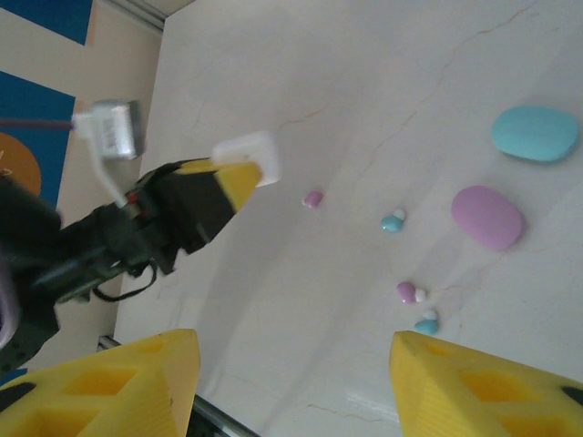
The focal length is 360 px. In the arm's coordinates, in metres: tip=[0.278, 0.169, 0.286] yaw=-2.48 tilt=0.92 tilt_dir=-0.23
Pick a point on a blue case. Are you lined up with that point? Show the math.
Blue case: pixel (535, 134)
Where the gripper would land if lowered straight down: (499, 309)
Offset right in the picture ≈ 0.043 m
Offset up in the picture ≈ 0.136 m
Picture right, in the arm's axes = (cos(yaw), sin(yaw)) = (cos(-2.48), sin(-2.48)) = (-0.789, -0.614)
Picture up, in the arm's axes = (-sin(yaw), cos(yaw)) = (0.614, -0.789)
Move = offset right * picture right + offset up * picture up = 0.043 * (-0.789, -0.614) + 0.136 * (0.614, -0.789) = (0.050, -0.134) m
Goal = tip + move = (0.278, 0.169) + (0.050, -0.134) = (0.328, 0.035) m
Distance to move = sqrt(0.050^2 + (-0.134)^2) = 0.143 m
Lined up (within 0.02 m)? 0.143 >= 0.02, so no
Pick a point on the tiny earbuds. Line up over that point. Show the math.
Tiny earbuds: pixel (392, 221)
Where the gripper would land if lowered straight down: (499, 309)
Offset right in the picture ≈ -0.087 m
Offset up in the picture ≈ 0.085 m
Picture right, in the arm's axes = (cos(yaw), sin(yaw)) = (cos(-2.48), sin(-2.48)) = (-0.789, -0.614)
Picture up, in the arm's axes = (-sin(yaw), cos(yaw)) = (0.614, -0.789)
Move = offset right * picture right + offset up * picture up = -0.087 * (-0.789, -0.614) + 0.085 * (0.614, -0.789) = (0.121, -0.014) m
Goal = tip + move = (0.278, 0.169) + (0.121, -0.014) = (0.399, 0.155) m
Distance to move = sqrt(0.121^2 + (-0.014)^2) = 0.122 m
Lined up already (within 0.02 m)? 0.122 >= 0.02, so no
